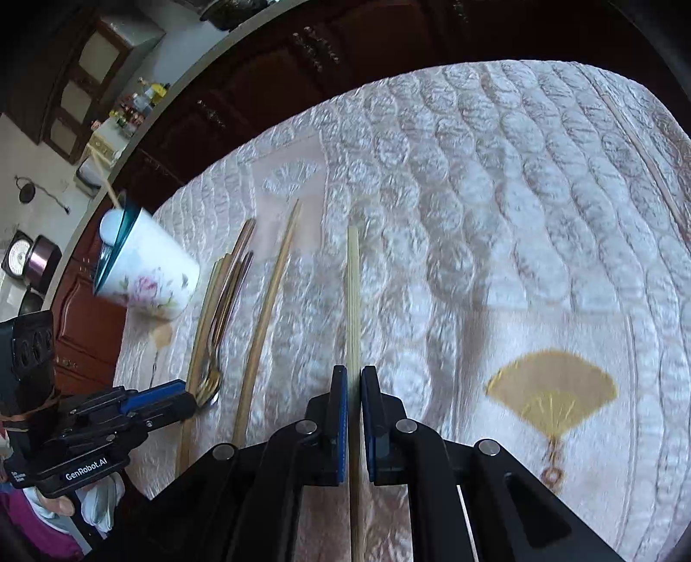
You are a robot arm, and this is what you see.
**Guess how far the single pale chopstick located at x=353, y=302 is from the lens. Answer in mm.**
159 mm.

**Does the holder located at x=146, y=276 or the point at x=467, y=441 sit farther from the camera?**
The holder located at x=146, y=276.

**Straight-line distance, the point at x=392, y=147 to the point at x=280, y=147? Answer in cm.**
13 cm.

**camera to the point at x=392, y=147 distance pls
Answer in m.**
0.19 m.

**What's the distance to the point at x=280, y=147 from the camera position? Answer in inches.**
10 in.

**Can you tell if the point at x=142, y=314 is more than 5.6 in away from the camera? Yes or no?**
Yes.

